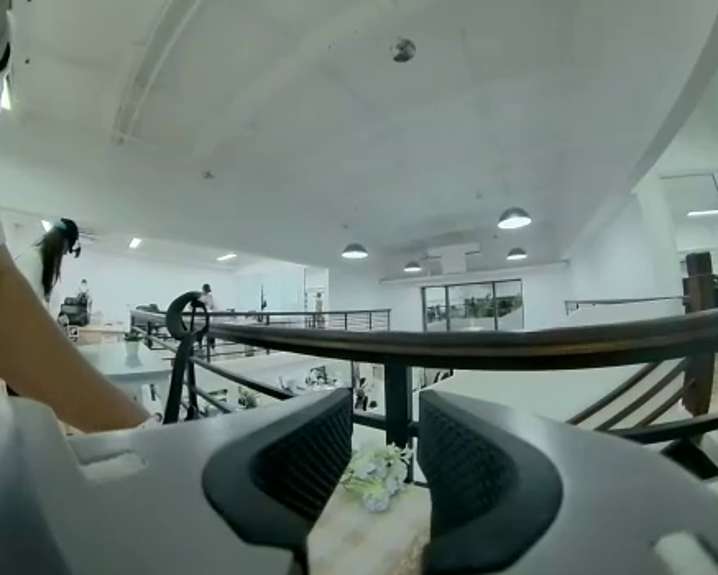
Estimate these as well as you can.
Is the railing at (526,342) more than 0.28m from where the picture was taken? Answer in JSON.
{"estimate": true}

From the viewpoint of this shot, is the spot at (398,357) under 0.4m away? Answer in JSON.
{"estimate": false}

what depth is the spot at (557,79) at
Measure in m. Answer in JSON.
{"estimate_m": 1.70}

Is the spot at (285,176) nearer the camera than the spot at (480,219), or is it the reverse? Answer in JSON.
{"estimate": "spot at (285,176)"}

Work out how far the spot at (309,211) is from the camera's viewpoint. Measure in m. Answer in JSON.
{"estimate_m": 4.89}

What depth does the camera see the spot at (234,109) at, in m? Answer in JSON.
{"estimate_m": 2.53}

